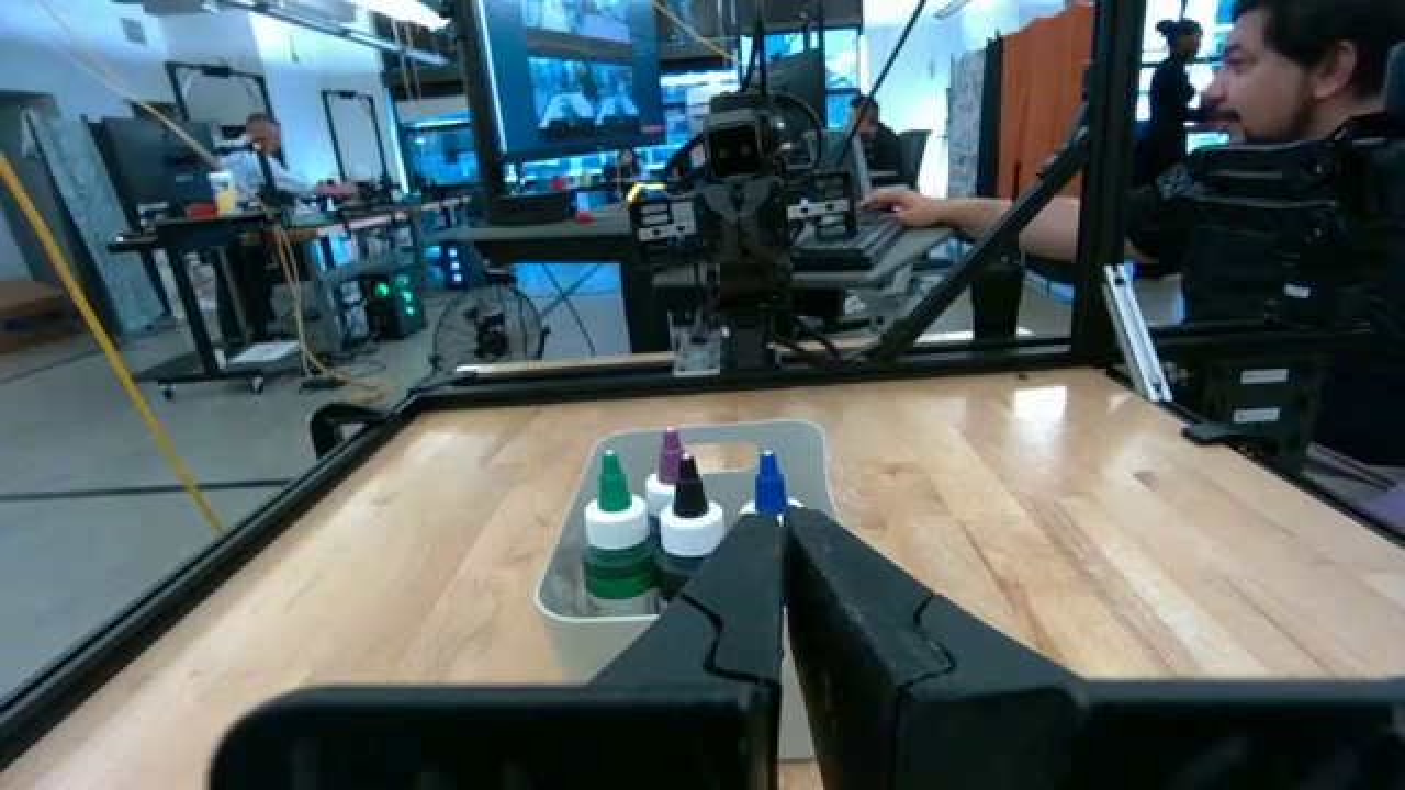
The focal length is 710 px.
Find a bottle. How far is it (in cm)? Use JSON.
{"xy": [622, 580], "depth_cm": 31.0}
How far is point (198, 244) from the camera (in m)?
3.834
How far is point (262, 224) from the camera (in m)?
4.086
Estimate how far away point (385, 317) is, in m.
4.904
